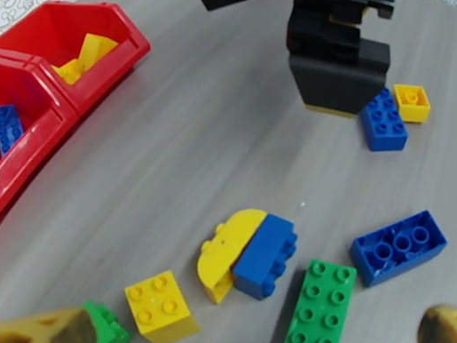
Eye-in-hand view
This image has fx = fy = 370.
If the long green brick at (320, 311) were turned to face toward the yellow arch, which way would it face in the image, right or left? Format: JSON
=> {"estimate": "left"}
If the yellow square brick at (161, 306) and the long green brick at (320, 311) were packed in a box in reverse order from how the photo shows them, which side would the yellow square brick at (161, 306) be on, right or left? Format: JSON
=> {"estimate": "right"}
In a pixel editor, which arrow, right or left, would you hold to drag a marker placed on the long blue brick at (398, 245) over to the yellow arch? Format: JSON
=> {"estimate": "left"}
Would the right arm have the shorter reach to the long blue brick at (398, 245), if arms stood at the photo's left and right edges? Format: JSON
=> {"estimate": "yes"}
